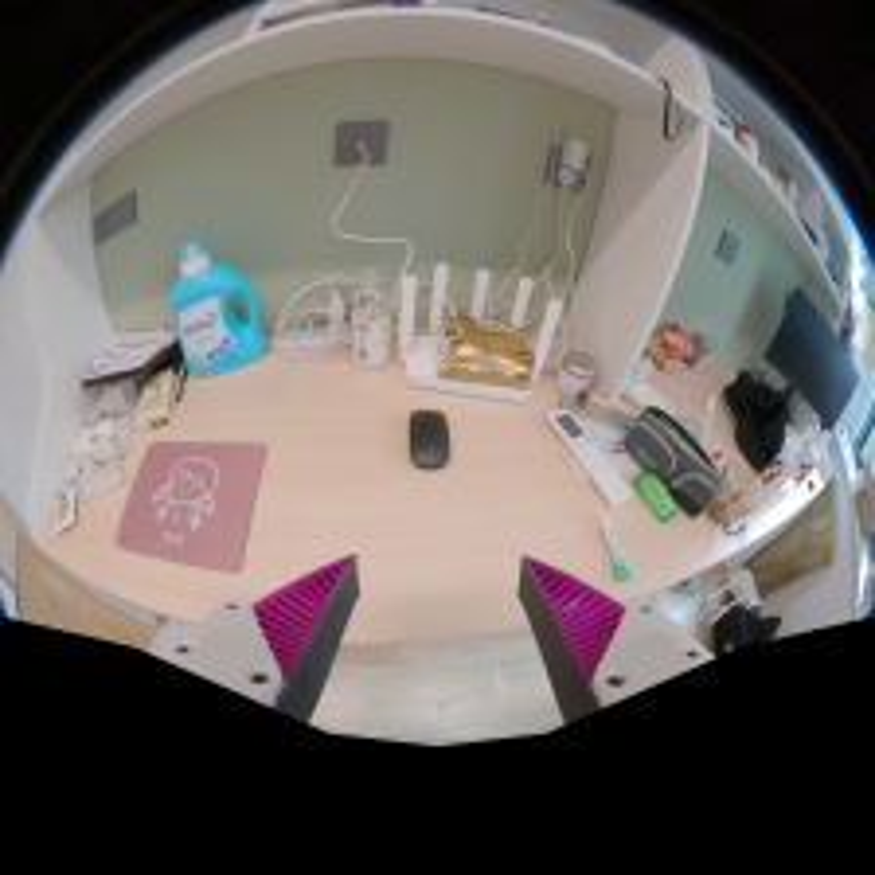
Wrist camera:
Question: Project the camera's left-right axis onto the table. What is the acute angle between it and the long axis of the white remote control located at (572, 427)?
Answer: 70°

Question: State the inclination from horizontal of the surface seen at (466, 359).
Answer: 51°

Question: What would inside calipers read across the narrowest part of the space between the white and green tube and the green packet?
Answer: 0.09 metres

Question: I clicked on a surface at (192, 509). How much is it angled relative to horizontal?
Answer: 0°

